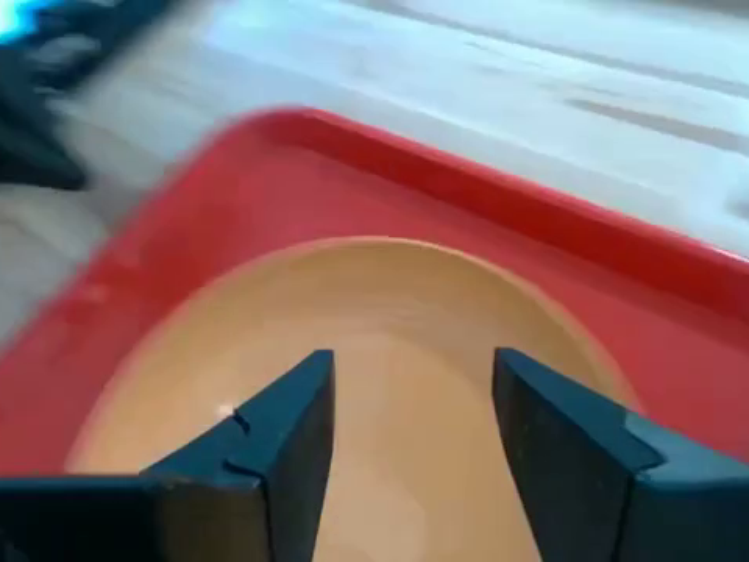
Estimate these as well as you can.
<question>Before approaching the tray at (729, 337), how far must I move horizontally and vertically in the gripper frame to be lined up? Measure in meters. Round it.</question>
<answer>right by 0.15 meters, down by 0.05 meters</answer>
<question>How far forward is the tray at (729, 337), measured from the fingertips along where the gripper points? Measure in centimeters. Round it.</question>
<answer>approx. 11 centimeters</answer>
